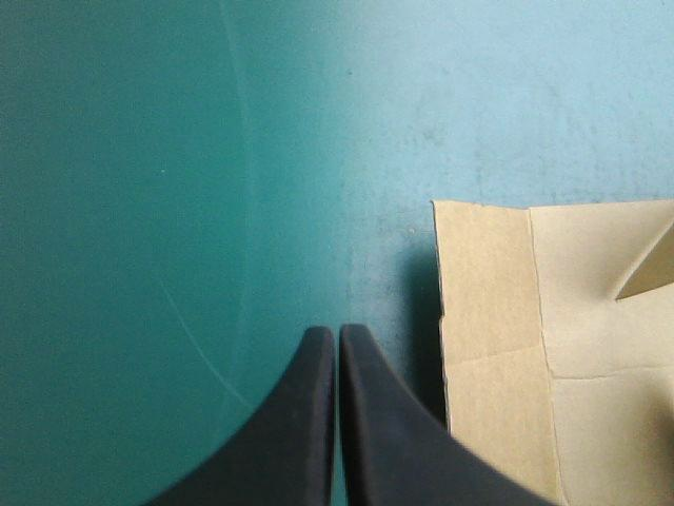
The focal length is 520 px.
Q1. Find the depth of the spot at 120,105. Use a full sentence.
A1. The spot at 120,105 lies at roughly 35.7 centimetres from the camera.

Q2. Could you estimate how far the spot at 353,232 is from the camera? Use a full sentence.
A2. From where the picture was taken, the spot at 353,232 is about 33.4 centimetres away.

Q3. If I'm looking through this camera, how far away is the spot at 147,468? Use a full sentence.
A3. The z-distance from the camera to the spot at 147,468 is 30.7 centimetres.

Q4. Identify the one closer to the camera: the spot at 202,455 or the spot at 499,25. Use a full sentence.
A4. Of the spot at 202,455 and the spot at 499,25, nearest the camera position is the spot at 202,455.

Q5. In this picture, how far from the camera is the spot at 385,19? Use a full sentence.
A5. The spot at 385,19 lies at roughly 36.6 centimetres from the camera.

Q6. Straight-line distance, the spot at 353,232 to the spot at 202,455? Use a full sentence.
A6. A string stretched from the spot at 353,232 to the spot at 202,455 would measure 16.1 centimetres.

